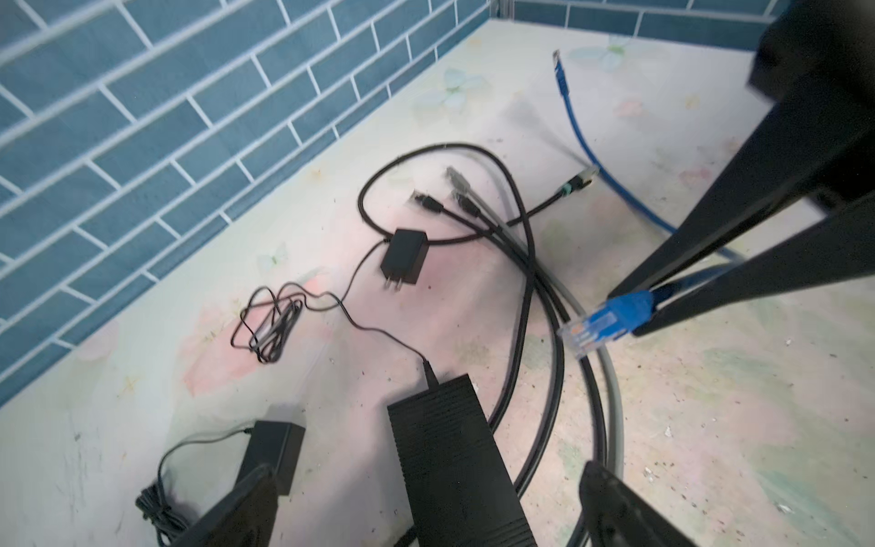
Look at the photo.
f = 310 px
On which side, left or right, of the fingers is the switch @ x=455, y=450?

right

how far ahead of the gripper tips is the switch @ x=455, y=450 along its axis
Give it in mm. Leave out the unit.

82

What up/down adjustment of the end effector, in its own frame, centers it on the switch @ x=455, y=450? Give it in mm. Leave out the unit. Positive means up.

-92

